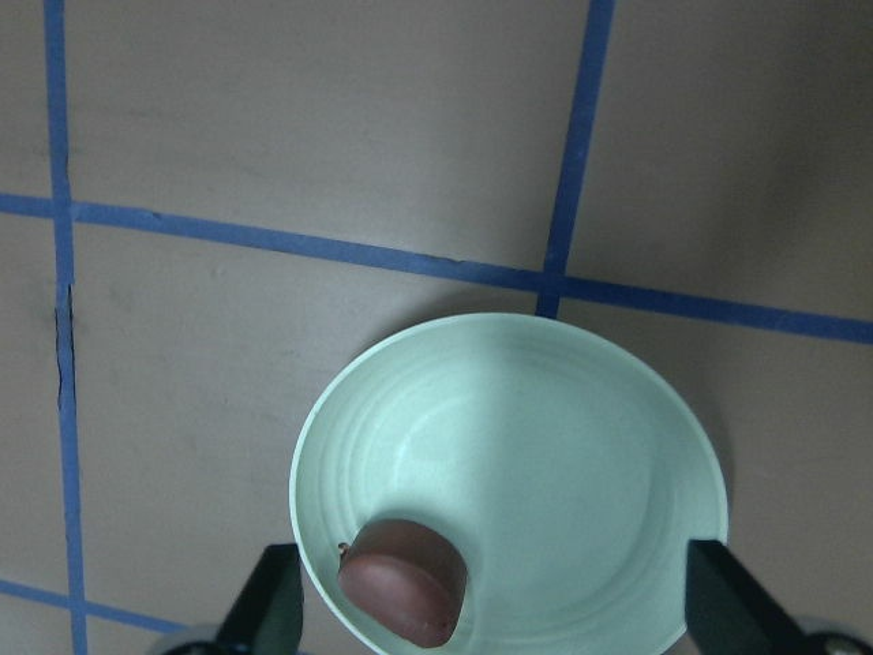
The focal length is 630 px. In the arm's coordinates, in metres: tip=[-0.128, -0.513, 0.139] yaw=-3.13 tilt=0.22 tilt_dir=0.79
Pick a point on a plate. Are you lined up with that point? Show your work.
Plate: at (513, 433)
Going straight down, the gripper lands at: (513, 377)
Gap right in the image ≈ 0.000 m
Gap up in the image ≈ -0.029 m
Image right, in the arm's axes = (cos(yaw), sin(yaw)) = (cos(-3.13), sin(-3.13)) = (-1.000, -0.012)
Image up, in the arm's axes = (-sin(yaw), cos(yaw)) = (0.012, -1.000)
Move = gap right · image right + gap up · image up = 0.000 · (-1.000, -0.012) + (-0.029) · (0.012, -1.000) = (0.000, 0.029) m
Goal = tip + move = (-0.128, -0.513) + (0.000, 0.029) = (-0.128, -0.484) m
Length of the move = √(0.000² + 0.029²) = 0.029 m
Lined up (within 0.02 m)? 0.029 ≥ 0.02, so no
